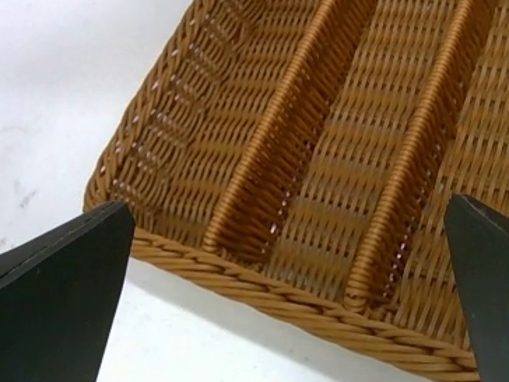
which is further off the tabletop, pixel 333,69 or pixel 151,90 pixel 151,90
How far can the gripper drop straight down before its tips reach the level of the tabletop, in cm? 17.4 cm
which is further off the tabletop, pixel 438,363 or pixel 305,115 pixel 438,363
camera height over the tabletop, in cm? 30.2 cm
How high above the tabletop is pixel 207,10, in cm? 5.9 cm
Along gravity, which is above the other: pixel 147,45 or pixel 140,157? pixel 140,157
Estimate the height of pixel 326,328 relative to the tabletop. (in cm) 6.3 cm
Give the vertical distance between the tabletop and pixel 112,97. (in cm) 0.0 cm
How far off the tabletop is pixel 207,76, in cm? 2.9 cm
